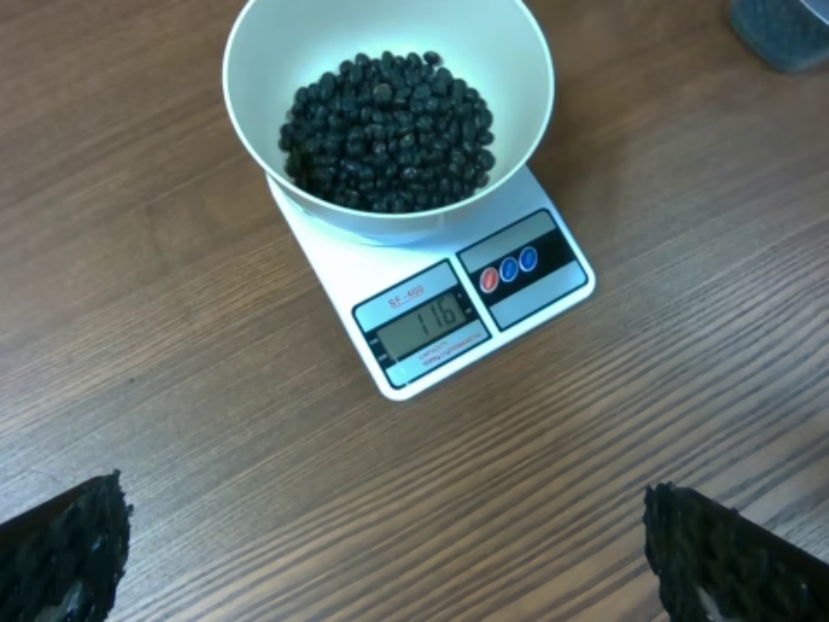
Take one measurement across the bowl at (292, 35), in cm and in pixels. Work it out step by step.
True span ≈ 15.7 cm
Opposite edges: (232, 122), (548, 122)
Span in pixels = 548 − 232 = 316 px
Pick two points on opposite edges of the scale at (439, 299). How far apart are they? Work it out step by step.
True span ≈ 15.0 cm
Opposite edges: (330, 294), (538, 181)
Span in pixels = √((538 − 330)² + (294 − 181)²) = 237 px
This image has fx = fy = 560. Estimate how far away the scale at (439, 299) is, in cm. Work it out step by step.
Depth = focal length × true span ÷ span in pixels = 560 × 15.0 ÷ 237 = 35.4 cm
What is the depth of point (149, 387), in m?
0.332
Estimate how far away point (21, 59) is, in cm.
38.9
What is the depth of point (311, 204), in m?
0.263
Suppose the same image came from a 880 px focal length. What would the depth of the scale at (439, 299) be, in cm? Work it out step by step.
Depth = focal length × true span ÷ span in pixels = 880 × 15.0 ÷ 237 = 55.7 cm
